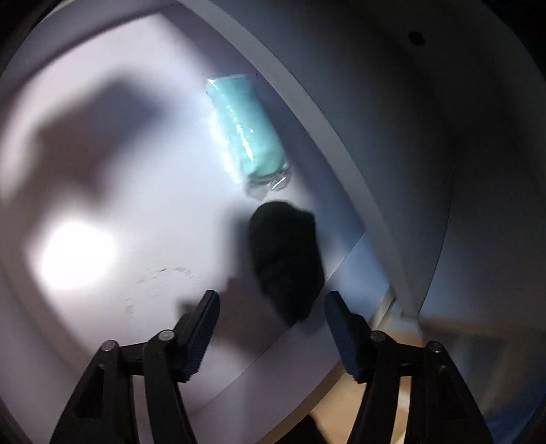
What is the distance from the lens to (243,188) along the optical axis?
147 millimetres

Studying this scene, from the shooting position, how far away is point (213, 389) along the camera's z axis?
0.130m

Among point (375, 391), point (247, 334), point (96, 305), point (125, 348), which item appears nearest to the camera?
point (375, 391)

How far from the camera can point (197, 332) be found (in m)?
0.080

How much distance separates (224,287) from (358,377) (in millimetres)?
103

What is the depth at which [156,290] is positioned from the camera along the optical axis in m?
0.116

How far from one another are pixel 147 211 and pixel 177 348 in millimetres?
85

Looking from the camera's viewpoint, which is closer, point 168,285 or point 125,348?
point 125,348

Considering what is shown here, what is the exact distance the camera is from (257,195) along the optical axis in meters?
0.152

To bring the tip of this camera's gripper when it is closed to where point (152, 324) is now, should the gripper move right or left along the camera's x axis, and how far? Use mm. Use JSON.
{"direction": "left", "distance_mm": 77}

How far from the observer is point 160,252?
0.118m

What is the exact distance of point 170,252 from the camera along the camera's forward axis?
0.400ft

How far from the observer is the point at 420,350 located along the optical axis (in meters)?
0.063

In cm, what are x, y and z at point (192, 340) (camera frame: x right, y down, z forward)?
(-3.2, 4.3, 7.4)

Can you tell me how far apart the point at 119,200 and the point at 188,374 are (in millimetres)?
105

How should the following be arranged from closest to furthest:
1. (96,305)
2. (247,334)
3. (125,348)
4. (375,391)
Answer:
(375,391), (125,348), (96,305), (247,334)

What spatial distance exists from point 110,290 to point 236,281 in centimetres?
8.8

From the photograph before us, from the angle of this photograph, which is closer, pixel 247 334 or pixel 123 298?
pixel 123 298

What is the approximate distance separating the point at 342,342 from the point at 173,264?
0.106m

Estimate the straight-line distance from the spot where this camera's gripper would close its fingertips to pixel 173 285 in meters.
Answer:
0.063

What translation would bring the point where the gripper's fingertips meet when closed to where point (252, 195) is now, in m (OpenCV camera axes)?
(-0.013, -0.065, 0.021)

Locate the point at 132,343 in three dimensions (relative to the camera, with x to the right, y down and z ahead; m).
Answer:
(-0.090, 0.071, 0.103)

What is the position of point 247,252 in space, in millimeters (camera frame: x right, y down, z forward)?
(-15, 12, 149)

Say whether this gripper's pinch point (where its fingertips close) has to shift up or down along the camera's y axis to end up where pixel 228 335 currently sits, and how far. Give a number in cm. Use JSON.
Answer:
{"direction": "down", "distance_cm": 3.6}

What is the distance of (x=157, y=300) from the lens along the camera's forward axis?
0.116 meters

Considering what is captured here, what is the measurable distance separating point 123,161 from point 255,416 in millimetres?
194
